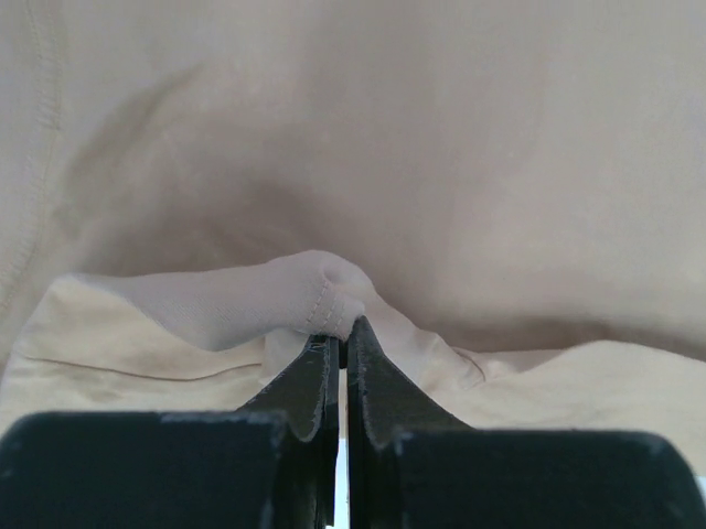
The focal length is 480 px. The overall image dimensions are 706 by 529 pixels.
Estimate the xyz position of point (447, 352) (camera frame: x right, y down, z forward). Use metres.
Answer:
(0.055, 0.051, 0.278)

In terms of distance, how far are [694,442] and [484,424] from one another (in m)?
0.17

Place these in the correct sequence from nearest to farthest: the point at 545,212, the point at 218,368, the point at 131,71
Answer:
the point at 131,71 < the point at 218,368 < the point at 545,212

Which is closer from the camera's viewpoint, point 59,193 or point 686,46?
point 59,193

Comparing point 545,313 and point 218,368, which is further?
point 545,313

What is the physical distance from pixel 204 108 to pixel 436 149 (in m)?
0.12

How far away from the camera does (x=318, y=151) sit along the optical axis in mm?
244

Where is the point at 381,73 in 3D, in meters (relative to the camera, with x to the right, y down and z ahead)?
(0.014, -0.096, 0.240)

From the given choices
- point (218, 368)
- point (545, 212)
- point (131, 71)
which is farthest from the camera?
point (545, 212)

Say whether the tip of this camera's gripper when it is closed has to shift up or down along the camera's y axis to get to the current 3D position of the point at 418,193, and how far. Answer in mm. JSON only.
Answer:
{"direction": "up", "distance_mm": 58}

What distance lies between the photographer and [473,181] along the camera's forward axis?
26.6 centimetres

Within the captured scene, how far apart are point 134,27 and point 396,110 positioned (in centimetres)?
12.9

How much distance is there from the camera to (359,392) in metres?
0.09

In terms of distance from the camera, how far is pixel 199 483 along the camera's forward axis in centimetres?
3.1

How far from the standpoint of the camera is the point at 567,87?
0.857ft

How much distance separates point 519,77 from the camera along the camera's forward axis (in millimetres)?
254

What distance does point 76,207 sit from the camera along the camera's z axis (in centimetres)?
22.9

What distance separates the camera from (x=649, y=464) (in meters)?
0.03

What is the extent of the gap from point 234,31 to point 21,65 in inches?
3.73

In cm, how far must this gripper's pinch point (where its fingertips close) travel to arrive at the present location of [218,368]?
11.9

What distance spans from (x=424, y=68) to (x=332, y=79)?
0.05m

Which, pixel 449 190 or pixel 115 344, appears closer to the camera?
pixel 115 344

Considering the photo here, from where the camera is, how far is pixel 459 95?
250mm

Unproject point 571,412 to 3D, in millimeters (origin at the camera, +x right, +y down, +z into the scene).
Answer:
(147, 99, 318)

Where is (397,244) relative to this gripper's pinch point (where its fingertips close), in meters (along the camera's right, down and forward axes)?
(0.028, -0.030, 0.118)

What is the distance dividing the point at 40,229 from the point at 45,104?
0.06m

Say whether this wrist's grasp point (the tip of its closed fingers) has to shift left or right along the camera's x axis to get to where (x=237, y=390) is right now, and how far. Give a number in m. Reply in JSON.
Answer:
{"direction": "left", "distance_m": 0.059}
